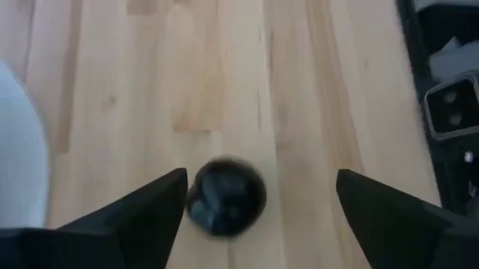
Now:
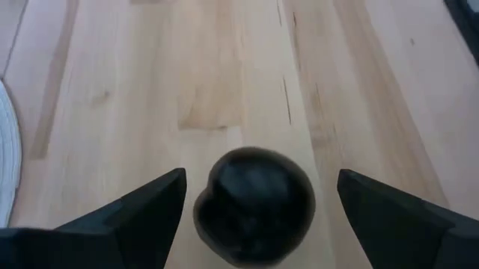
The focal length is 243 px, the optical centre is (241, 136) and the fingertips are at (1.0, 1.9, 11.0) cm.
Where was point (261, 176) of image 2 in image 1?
[228, 182]
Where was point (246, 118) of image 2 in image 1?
[225, 125]
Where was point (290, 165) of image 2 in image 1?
[250, 174]
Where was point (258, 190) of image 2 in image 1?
[225, 193]
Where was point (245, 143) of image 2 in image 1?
[223, 147]
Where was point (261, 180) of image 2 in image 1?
[228, 185]
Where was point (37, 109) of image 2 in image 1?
[56, 111]
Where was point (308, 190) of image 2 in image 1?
[262, 191]
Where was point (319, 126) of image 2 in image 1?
[282, 133]
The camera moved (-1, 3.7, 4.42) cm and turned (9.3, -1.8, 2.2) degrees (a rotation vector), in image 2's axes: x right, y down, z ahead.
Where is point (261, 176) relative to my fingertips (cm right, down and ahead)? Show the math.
Match in image 1: (228, 182)
Lens distortion: small
Corrected for the turn = (228, 182) rotated by (-9.3, 1.8, -2.2) degrees = (238, 225)
Shift in y = 225 − 176 = 49 px
Pixels from centre = 225 − 136 = 89 px
Depth = (focal length × move down − pixels from centre × move ahead) / shift = (243 × 3.7 − 89 × 4.42) / 49 = (899.1 − 393.38) / 49 = 505.72 / 49 = 10.3 cm
Right of the camera = (x − centre x) × depth / focal length = (261 − 241) × 10.3 / 243 = 0.8 cm
Down from the camera = (y − centre y) × depth / focal length = (176 − 136) × 10.3 / 243 = 1.7 cm
From the fingertips = (right, down, depth) − fingertips = (0.8, 1.7, 10.3) − (1.0, 1.9, 11.0) = (-0.2, -0.2, -0.7) cm
Between the fingers? yes
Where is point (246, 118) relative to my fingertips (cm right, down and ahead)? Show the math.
Match in image 1: (225, 125)
Lens distortion: small
Corrected for the turn = (225, 125) rotated by (-9.3, 1.8, -2.2) degrees = (233, 165)
Shift in y = 165 − 118 = 47 px
Pixels from centre = 165 − 136 = 29 px
Depth = (focal length × move down − pixels from centre × move ahead) / shift = (243 × 3.7 − 29 × 4.42) / 47 = (899.1 − 128.18) / 47 = 770.92 / 47 = 16.4 cm
Right of the camera = (x − centre x) × depth / focal length = (246 − 241) × 16.4 / 243 = 0.3 cm
Down from the camera = (y − centre y) × depth / focal length = (118 − 136) × 16.4 / 243 = -1.2 cm
From the fingertips = (right, down, depth) − fingertips = (0.3, -1.2, 16.4) − (1.0, 1.9, 11.0) = (-0.7, -3.1, 5.4) cm
Between the fingers? no
